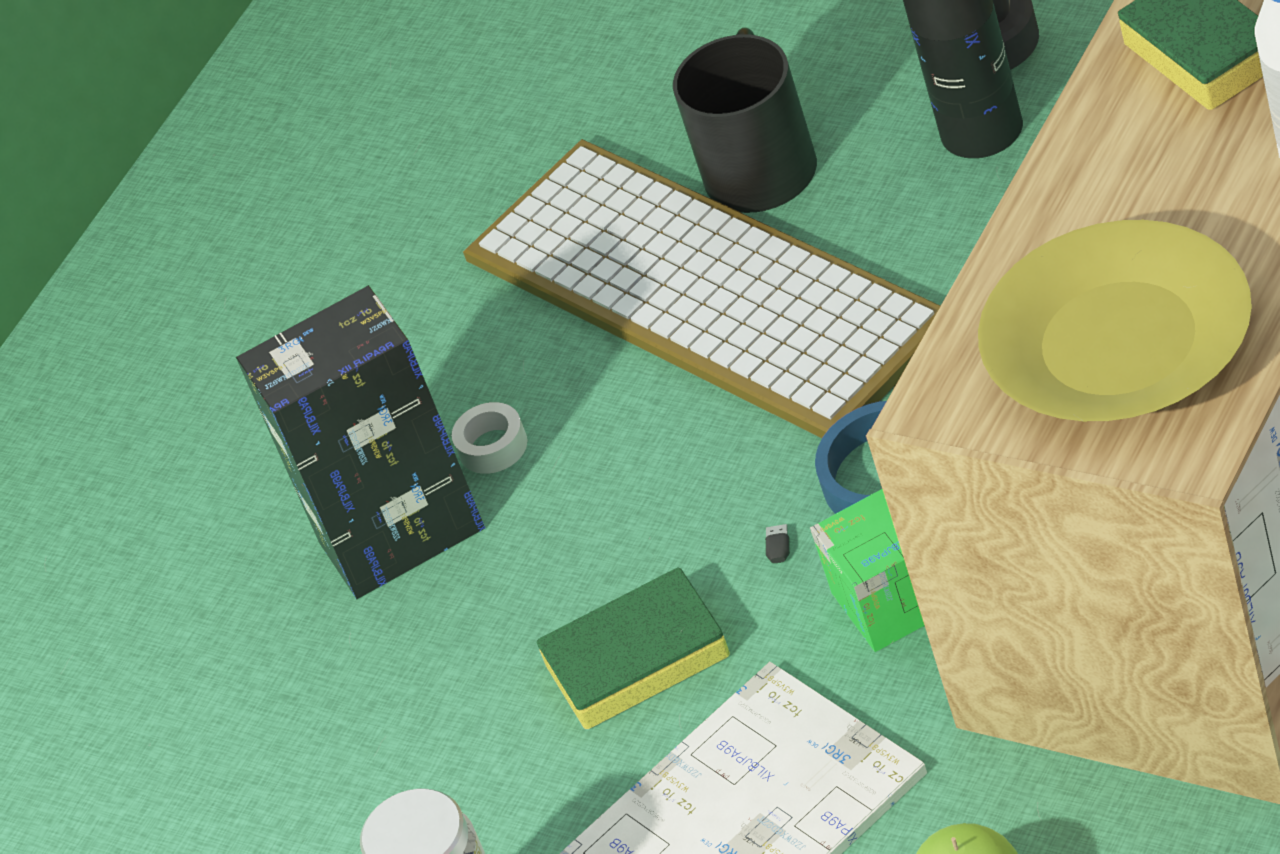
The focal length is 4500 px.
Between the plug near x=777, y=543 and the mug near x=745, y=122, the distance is 1.1 feet.
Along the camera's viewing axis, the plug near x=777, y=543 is 9.8 feet out.
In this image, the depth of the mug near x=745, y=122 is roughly 10.3 feet.
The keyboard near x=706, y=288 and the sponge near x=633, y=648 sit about 1.1 feet from each other.
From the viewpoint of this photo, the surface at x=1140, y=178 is 9.0 feet away.
